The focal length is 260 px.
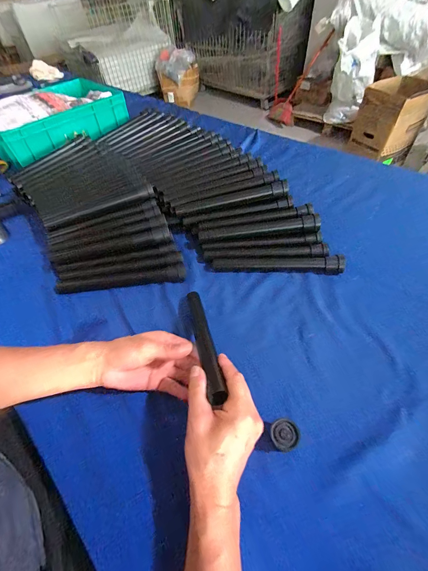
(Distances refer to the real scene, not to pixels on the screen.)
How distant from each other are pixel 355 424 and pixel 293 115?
258.1 centimetres

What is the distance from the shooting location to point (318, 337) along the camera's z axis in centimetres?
41.5

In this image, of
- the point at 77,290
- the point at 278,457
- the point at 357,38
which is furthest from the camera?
the point at 357,38

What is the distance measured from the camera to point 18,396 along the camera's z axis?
0.332 meters

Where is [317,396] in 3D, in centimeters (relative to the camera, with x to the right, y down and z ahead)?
(14.5, 15.7, 36.6)

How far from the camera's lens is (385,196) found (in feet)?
1.979

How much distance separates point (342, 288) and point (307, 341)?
0.135 metres

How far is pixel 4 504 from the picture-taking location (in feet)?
0.987

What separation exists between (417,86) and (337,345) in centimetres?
194.6

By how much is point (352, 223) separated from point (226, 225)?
277 millimetres

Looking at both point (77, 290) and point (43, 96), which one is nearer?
point (77, 290)

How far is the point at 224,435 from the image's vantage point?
262 millimetres

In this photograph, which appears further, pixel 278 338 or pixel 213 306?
pixel 213 306

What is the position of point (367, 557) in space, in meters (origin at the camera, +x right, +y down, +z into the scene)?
(0.155, 0.273, 0.262)

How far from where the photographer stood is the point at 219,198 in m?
0.571

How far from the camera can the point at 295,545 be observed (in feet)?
0.912

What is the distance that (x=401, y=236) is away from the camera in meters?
0.542

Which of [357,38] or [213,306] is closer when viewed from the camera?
[213,306]

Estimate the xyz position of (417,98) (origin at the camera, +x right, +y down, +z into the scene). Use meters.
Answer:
(1.133, -1.037, 1.449)

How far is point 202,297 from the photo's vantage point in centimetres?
48.8

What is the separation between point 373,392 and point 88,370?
386 millimetres

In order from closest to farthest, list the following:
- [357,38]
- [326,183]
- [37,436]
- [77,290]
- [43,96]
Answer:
1. [37,436]
2. [77,290]
3. [326,183]
4. [43,96]
5. [357,38]

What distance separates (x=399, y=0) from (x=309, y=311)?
2563 millimetres
